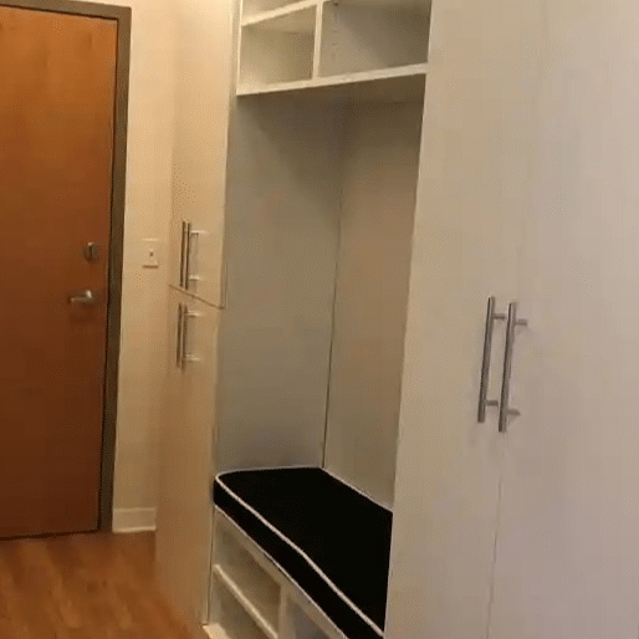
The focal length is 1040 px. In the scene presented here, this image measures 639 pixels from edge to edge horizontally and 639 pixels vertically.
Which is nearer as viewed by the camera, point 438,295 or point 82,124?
point 438,295

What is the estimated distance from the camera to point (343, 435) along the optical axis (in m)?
3.38

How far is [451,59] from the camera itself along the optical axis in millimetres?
2023

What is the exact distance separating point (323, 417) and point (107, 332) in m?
1.20

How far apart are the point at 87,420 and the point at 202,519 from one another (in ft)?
3.47

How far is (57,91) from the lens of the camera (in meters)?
4.00

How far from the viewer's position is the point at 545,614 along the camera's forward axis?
1.79m

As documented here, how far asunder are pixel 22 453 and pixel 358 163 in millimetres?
1907

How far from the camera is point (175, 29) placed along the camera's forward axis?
4143 millimetres

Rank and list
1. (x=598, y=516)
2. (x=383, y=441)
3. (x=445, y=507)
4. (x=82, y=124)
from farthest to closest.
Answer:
1. (x=82, y=124)
2. (x=383, y=441)
3. (x=445, y=507)
4. (x=598, y=516)

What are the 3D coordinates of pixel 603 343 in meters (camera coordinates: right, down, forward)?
(0.45, 0.04, 1.65)

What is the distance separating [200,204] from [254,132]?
34 centimetres

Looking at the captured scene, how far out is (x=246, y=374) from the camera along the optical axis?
131 inches

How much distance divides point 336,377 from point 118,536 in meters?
1.49

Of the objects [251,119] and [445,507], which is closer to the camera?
[445,507]

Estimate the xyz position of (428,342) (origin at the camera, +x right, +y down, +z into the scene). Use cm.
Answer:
(22, 5, 212)

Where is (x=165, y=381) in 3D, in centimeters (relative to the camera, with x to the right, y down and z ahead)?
(-58, 23, 389)

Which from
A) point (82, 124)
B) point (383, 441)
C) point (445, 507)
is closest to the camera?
point (445, 507)

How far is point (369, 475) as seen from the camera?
323 cm

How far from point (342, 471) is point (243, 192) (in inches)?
38.0

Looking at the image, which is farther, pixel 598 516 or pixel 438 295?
pixel 438 295

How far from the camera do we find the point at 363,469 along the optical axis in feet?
10.7

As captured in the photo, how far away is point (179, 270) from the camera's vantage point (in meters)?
3.56
